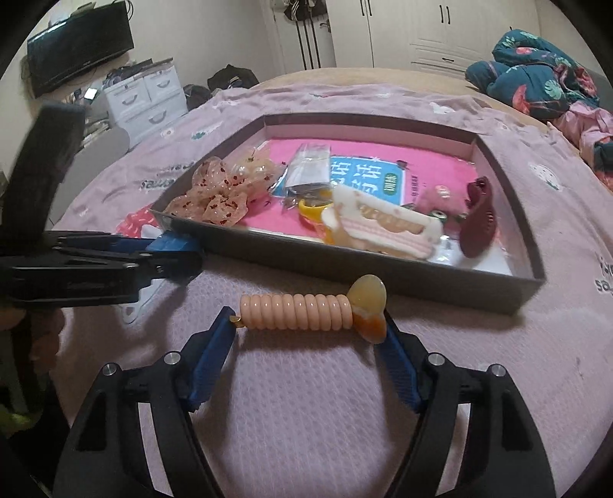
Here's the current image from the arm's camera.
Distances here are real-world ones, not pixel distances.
Q: I want to know how far point column 489, row 341 is from point column 476, row 327.
A: 0.5 inches
Q: Give me the depth of point column 169, row 97.
A: 42.1 inches
Q: Give the depth of point column 196, row 388 relative to the camera.
A: 2.4 inches
